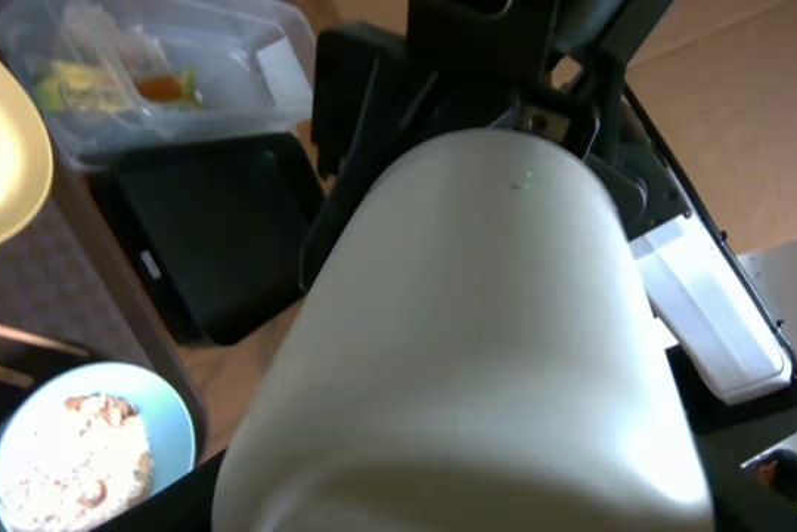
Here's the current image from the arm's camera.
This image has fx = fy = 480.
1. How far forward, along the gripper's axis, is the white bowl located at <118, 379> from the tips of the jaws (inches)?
8
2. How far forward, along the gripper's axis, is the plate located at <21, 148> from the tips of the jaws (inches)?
11
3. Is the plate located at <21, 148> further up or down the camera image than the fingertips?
up
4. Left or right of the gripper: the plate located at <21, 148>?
left
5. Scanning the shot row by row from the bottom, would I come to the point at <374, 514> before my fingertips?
yes
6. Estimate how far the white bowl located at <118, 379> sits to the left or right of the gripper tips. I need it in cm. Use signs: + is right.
-25
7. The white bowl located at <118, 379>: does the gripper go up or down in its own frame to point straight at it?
down
